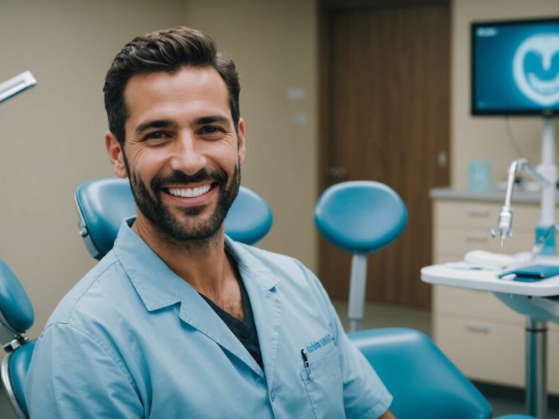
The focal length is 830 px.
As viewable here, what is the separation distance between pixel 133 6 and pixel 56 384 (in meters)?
3.92

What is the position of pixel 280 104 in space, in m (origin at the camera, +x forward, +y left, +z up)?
(5.19, -0.01, 0.65)

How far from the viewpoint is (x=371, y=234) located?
2.32 metres

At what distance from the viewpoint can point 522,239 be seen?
11.9 ft

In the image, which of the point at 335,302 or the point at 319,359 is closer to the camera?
the point at 319,359

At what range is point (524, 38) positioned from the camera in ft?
12.2

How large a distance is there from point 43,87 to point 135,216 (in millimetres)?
2946

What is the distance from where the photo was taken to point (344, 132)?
17.2 ft

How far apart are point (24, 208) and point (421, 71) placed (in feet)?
7.85

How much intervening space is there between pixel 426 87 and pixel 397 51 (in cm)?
29

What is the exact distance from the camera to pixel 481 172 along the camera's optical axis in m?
3.98

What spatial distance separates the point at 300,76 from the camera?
5.17m

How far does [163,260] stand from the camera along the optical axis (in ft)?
4.45

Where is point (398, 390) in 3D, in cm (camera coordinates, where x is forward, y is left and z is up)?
(183, -26, -40)

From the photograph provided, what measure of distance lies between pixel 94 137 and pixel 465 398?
3157 mm

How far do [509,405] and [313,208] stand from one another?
196 centimetres

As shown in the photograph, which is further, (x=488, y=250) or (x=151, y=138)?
(x=488, y=250)

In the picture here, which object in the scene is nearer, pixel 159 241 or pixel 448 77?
pixel 159 241

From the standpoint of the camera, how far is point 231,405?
127 centimetres

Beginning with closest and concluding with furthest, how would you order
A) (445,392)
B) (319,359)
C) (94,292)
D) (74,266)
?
1. (94,292)
2. (319,359)
3. (445,392)
4. (74,266)

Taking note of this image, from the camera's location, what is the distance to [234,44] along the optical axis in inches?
208

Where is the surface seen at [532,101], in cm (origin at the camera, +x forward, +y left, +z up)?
(378, -114, 49)

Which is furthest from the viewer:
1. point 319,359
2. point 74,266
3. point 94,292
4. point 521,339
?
point 74,266
